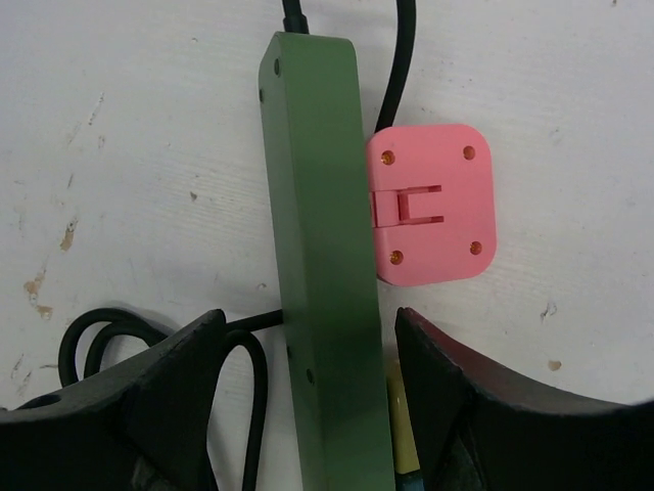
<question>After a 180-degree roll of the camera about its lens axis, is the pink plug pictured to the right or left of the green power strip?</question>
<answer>left</answer>
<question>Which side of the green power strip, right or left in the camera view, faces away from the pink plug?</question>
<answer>left</answer>
